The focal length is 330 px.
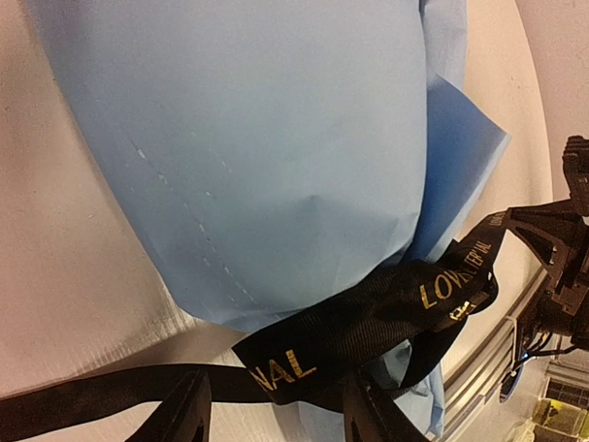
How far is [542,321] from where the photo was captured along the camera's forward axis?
0.388m

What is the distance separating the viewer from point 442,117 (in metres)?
0.118

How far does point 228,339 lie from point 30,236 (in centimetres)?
10.8

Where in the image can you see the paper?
(271, 137)

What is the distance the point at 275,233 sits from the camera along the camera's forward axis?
97 millimetres

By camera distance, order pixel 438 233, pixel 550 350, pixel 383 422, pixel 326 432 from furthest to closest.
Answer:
pixel 550 350, pixel 326 432, pixel 438 233, pixel 383 422

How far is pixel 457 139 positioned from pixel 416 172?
0.092 ft

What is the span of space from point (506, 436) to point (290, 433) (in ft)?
1.767

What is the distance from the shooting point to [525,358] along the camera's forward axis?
14.76 inches

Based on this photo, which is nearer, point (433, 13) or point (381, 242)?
point (381, 242)

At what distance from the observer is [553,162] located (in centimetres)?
47.2

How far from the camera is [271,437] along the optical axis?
0.585ft

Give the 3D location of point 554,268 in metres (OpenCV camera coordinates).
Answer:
(0.235, 0.043, 0.233)

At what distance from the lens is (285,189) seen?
9.3 cm

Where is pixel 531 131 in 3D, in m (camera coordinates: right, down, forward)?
(0.355, -0.132, 0.395)

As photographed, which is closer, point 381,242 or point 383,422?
point 383,422

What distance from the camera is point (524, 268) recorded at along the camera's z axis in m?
0.393

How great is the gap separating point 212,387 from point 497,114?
1.264ft
